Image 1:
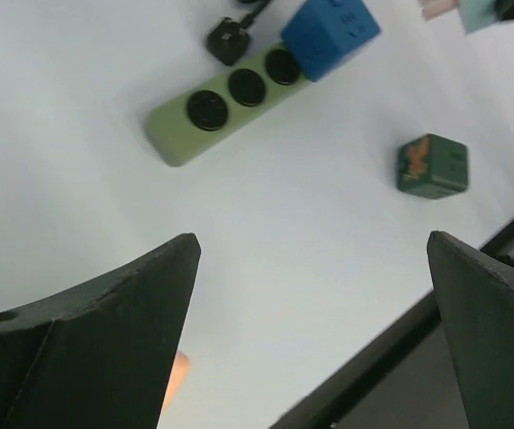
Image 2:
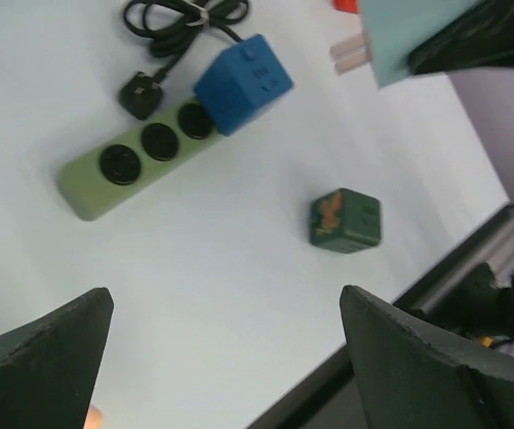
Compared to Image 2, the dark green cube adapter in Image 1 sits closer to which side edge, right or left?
right
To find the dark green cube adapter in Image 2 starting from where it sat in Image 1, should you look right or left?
left
